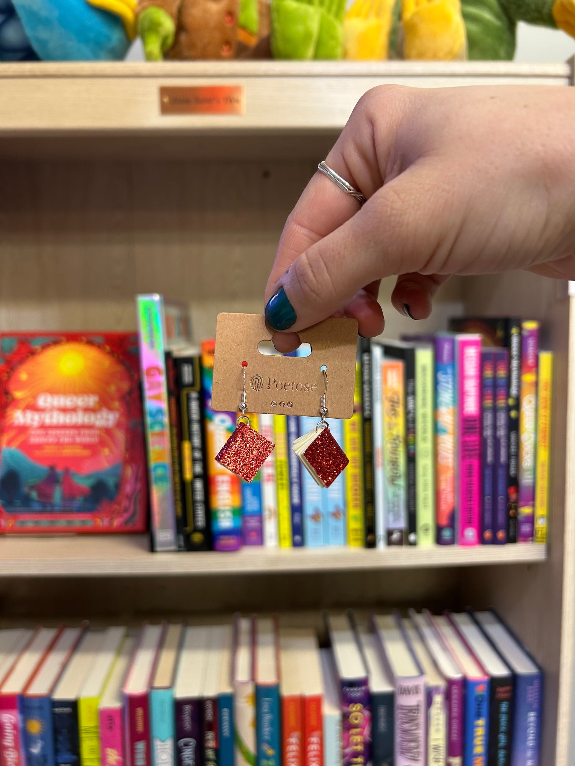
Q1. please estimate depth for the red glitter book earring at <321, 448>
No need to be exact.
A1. 28cm

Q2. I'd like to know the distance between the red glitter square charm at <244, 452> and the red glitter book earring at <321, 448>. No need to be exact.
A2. 3cm

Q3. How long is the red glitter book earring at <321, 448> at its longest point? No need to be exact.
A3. 5cm

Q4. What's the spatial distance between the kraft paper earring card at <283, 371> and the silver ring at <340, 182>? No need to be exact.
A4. 7cm

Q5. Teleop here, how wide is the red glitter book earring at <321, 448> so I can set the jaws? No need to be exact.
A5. 2cm

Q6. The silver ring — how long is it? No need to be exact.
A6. 2cm

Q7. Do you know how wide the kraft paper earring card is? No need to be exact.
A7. 5cm

